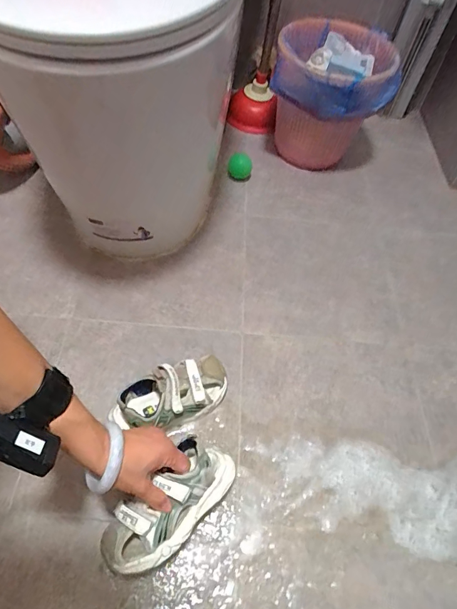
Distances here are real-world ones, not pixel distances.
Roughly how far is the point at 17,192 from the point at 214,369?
586 millimetres

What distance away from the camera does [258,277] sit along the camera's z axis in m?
0.766

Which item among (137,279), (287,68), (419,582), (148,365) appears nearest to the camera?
(419,582)

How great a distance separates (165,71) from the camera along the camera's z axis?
19.29 inches

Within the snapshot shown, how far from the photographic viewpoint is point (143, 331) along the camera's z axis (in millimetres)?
682

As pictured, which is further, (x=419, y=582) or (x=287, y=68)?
(x=287, y=68)

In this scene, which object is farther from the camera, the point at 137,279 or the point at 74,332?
the point at 137,279

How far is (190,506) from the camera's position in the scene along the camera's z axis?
1.567 ft

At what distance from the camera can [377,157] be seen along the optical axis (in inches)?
39.30

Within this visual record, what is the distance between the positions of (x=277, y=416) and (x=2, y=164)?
2.281 ft

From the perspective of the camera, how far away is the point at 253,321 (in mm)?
712

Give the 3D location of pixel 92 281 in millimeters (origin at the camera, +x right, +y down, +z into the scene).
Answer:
(-256, -43, 738)

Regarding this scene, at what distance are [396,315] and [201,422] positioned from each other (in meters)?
0.427

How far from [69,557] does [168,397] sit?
0.741 feet

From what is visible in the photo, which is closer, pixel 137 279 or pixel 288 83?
pixel 137 279

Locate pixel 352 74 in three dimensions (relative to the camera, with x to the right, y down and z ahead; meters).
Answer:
(0.233, -0.434, 0.736)

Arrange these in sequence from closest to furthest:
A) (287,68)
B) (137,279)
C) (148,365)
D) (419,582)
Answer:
(419,582), (148,365), (137,279), (287,68)

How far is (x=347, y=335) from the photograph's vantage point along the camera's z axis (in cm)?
70.8

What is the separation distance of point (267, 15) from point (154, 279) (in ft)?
2.279

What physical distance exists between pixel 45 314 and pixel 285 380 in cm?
43.0

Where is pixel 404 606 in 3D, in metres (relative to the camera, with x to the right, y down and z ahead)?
(0.218, 0.376, 0.486)

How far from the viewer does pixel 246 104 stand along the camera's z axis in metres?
1.025

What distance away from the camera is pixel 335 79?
0.763 m
